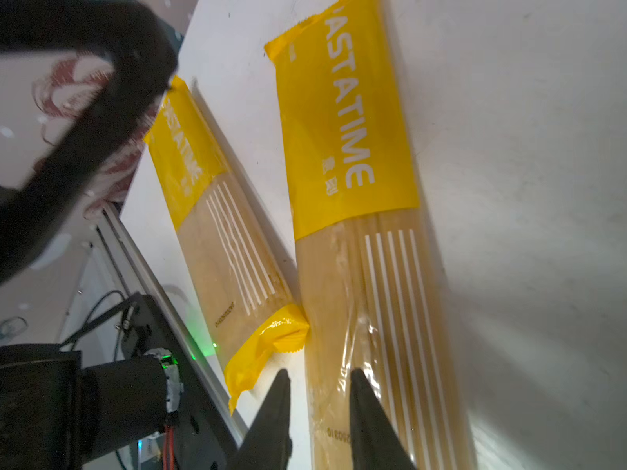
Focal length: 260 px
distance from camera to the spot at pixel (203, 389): 23.1 cm
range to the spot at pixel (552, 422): 10.7 cm
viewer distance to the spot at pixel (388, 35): 17.4 cm
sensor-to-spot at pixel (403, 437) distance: 11.8 cm
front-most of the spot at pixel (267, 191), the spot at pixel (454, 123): The spot at pixel (454, 123)
